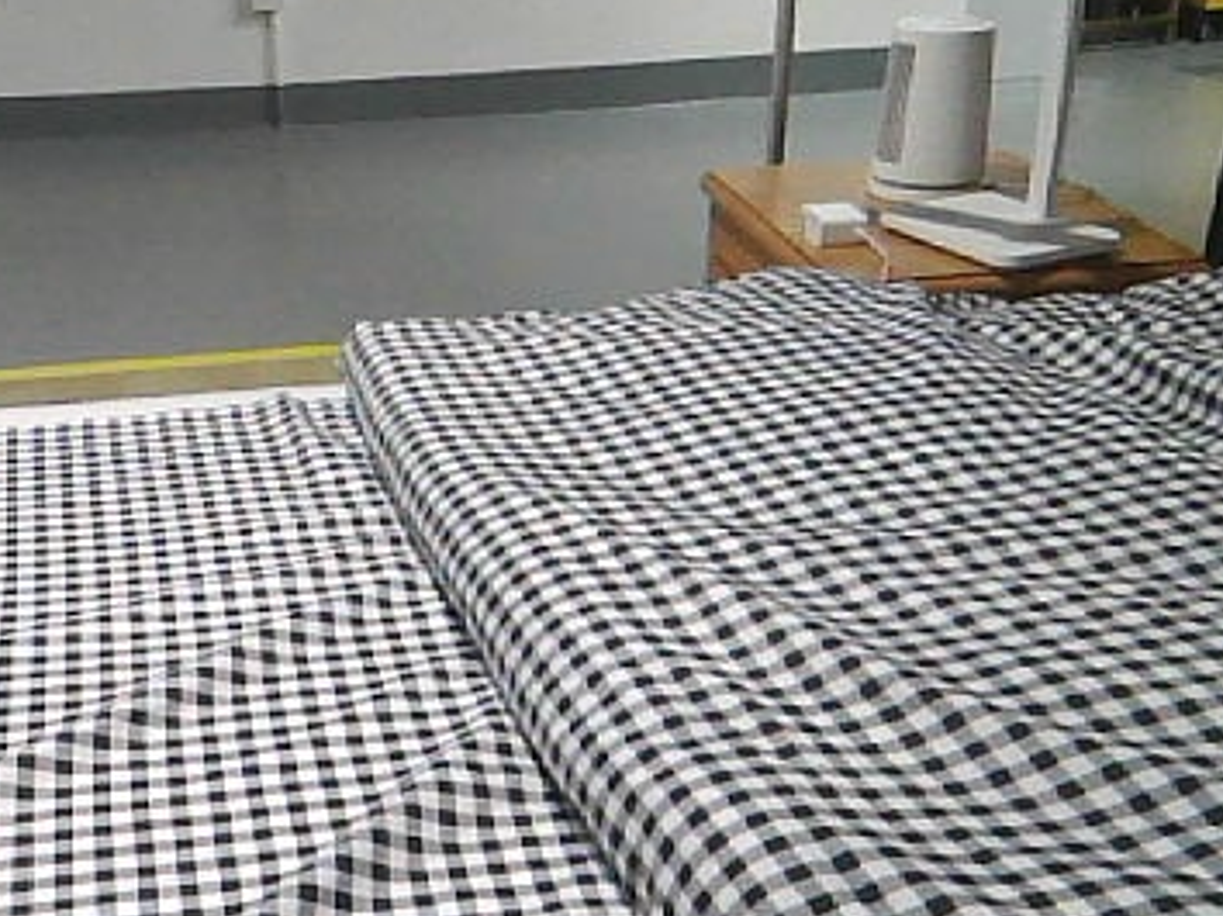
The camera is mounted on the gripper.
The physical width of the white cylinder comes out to 0.11m.
